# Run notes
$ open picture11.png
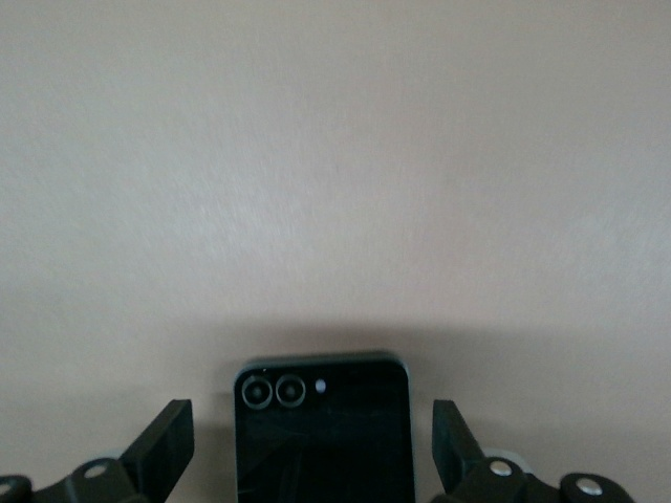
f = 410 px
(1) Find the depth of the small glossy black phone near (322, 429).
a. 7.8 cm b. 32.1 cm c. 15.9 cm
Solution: c
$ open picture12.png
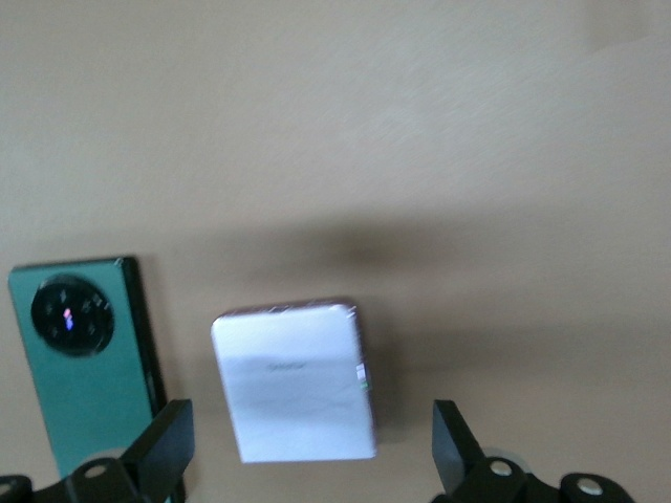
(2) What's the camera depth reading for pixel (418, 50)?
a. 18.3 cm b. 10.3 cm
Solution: a
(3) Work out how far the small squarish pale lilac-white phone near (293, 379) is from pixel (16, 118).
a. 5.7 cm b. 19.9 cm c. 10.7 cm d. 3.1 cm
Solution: b
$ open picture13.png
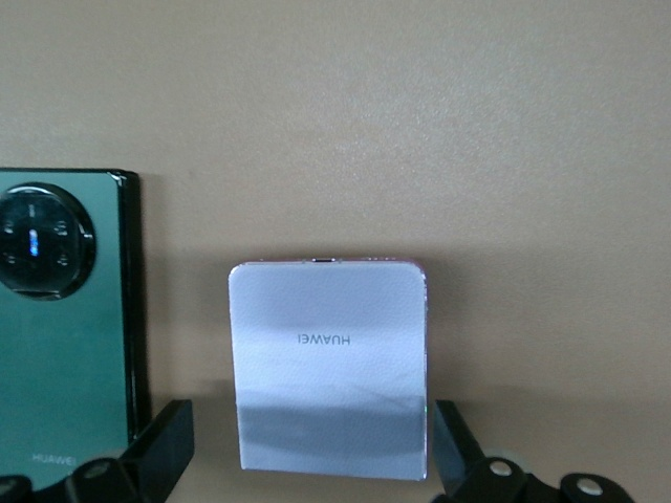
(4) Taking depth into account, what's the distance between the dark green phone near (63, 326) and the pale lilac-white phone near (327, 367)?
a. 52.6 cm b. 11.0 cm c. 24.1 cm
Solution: b
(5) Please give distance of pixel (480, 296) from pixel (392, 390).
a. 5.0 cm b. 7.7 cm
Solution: a
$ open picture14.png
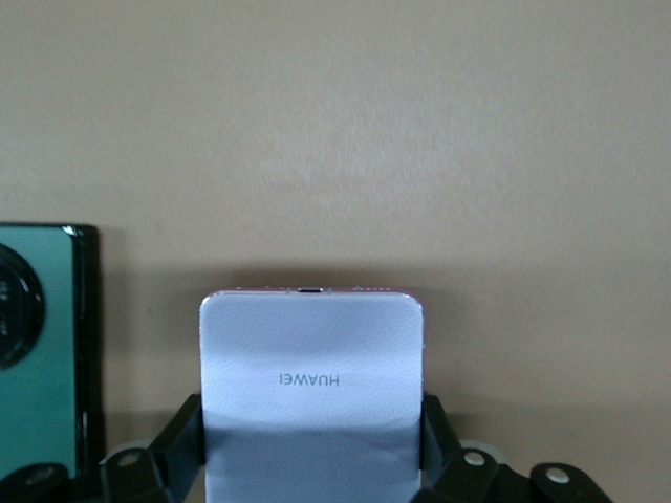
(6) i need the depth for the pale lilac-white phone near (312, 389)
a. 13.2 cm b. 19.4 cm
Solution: a
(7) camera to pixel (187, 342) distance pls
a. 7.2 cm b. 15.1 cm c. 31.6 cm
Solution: b
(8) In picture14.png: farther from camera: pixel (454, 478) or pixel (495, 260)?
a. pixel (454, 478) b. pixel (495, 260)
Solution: b
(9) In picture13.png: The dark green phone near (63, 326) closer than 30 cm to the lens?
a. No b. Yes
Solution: b
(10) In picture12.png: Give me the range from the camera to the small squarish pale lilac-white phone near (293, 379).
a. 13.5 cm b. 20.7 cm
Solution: b
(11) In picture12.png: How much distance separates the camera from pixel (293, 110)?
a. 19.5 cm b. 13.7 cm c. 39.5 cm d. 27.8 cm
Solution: a
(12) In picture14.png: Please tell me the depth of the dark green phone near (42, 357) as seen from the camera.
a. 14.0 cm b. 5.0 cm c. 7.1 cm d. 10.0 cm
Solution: a
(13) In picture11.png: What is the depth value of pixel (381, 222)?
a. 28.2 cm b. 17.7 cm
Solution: b
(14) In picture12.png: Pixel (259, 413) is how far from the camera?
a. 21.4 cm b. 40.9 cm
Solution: a
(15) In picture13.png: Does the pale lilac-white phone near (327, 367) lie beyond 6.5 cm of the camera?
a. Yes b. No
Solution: a
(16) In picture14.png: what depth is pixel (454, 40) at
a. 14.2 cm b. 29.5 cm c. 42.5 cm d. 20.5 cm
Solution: a
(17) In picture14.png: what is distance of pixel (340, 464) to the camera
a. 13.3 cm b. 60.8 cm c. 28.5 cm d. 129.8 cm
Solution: a
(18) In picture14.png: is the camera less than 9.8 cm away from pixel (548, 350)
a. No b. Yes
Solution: a
